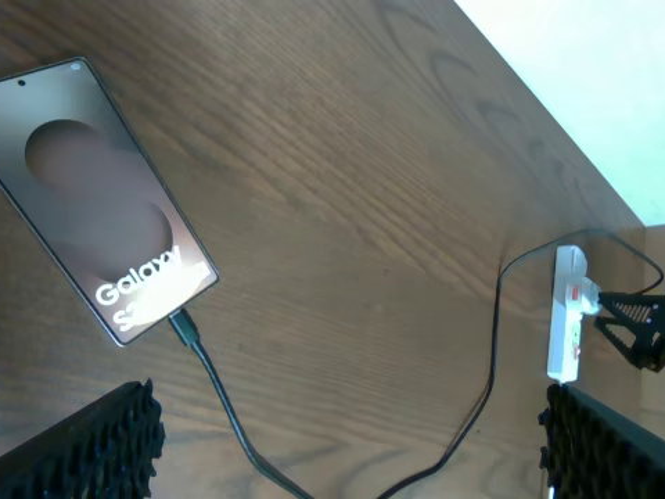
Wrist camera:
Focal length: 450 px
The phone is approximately 3.1 inches in width.
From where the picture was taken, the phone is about 10.2 inches away.
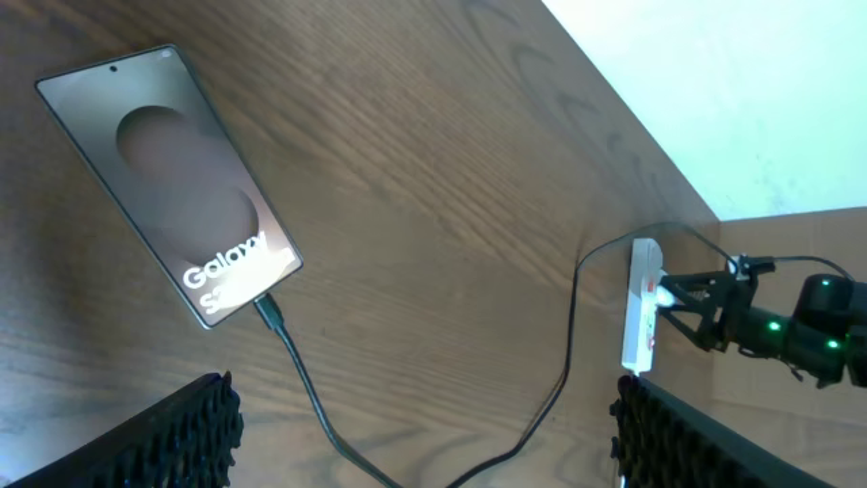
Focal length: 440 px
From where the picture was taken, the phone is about 10.1 inches away.
